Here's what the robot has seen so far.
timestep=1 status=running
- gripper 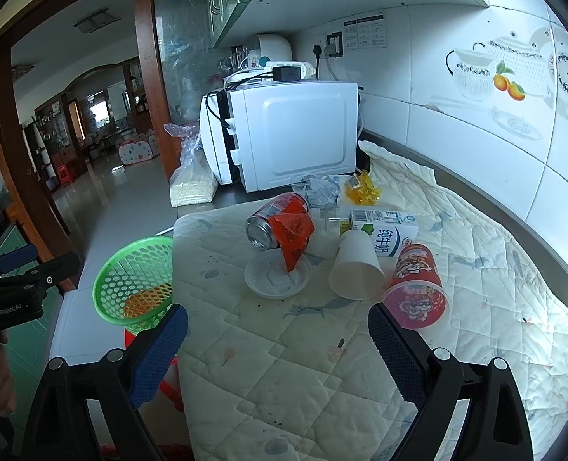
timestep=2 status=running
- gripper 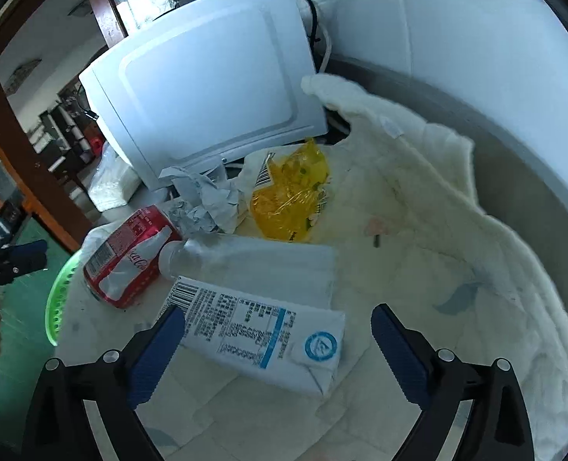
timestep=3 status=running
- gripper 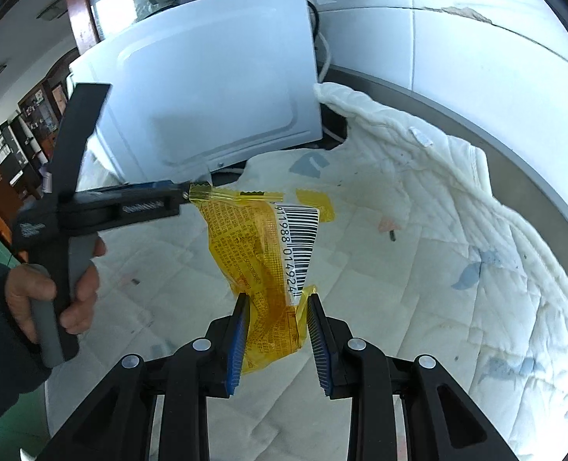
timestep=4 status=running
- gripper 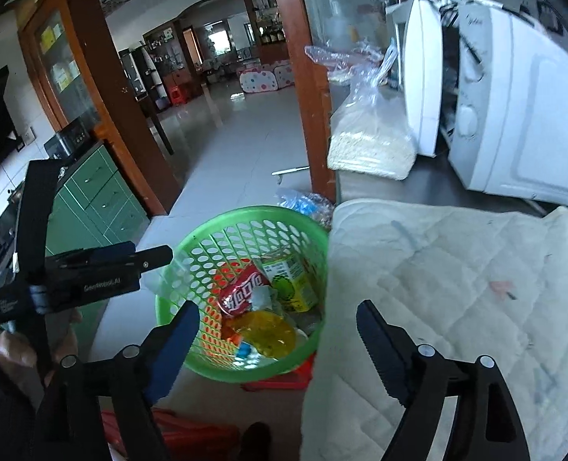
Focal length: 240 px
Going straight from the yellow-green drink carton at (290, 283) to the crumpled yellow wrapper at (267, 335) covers 9.4 centimeters.
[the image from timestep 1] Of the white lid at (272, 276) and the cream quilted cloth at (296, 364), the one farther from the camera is the white lid.
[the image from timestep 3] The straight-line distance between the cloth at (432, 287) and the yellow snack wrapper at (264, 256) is 15.4 centimeters.
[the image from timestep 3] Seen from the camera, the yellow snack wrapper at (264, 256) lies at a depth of 11.0 centimeters.
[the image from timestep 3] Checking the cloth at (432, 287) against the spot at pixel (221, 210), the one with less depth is the spot at pixel (221, 210).
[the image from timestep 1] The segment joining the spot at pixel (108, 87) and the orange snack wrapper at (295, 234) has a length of 621.6 centimeters.
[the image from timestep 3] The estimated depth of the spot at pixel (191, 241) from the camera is 24.4 centimeters.
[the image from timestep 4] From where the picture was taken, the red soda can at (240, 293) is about 40.9 centimeters away.
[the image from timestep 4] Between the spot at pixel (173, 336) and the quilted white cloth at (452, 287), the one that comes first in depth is the spot at pixel (173, 336).
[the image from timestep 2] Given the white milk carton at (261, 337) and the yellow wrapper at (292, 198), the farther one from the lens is the yellow wrapper.
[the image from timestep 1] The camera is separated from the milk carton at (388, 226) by 33.5 centimeters.
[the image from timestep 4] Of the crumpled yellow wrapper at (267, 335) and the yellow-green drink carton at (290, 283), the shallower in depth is the crumpled yellow wrapper.
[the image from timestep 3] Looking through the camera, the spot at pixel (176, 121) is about 24.7 centimeters away.
